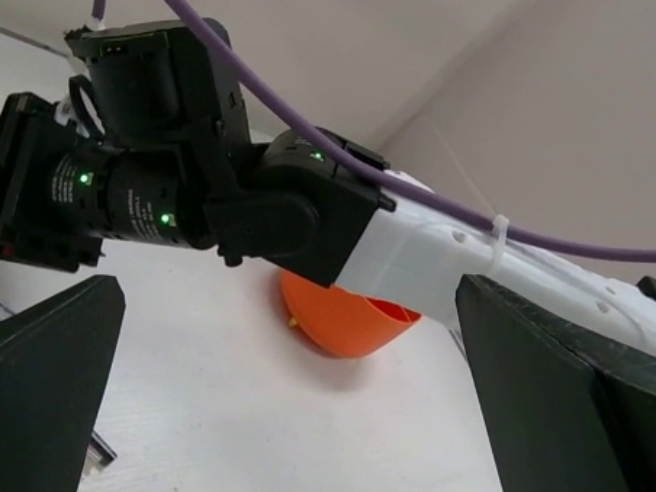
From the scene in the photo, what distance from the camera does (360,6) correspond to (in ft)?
2.49

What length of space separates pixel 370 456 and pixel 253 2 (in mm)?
539

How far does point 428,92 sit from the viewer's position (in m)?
0.98

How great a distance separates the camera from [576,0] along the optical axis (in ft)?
2.81

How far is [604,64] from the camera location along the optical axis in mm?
825

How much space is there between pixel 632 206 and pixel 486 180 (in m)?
0.22

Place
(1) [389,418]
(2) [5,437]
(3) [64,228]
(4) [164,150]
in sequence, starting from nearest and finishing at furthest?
(2) [5,437], (4) [164,150], (3) [64,228], (1) [389,418]

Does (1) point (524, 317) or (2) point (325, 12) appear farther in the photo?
(2) point (325, 12)

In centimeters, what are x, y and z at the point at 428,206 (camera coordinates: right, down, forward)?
(5.3, -2.1, 30.0)

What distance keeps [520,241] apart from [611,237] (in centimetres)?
57.1

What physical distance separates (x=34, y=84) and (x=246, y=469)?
0.42 metres

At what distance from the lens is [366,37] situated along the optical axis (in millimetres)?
812

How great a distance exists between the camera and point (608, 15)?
82.6cm

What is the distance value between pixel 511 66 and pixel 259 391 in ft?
2.26

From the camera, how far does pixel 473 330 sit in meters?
0.14

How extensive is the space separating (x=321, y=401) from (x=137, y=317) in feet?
0.67

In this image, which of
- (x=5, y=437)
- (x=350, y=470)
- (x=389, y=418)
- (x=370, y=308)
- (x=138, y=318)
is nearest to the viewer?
(x=5, y=437)

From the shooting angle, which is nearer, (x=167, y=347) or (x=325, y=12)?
(x=167, y=347)

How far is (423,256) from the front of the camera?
286 mm

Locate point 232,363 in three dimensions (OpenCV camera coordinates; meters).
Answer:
(-0.086, 0.105, 0.512)

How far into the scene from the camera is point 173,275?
0.53 meters

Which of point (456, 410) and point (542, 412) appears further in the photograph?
point (456, 410)

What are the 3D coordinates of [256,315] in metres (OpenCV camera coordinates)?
(-0.073, 0.070, 0.578)
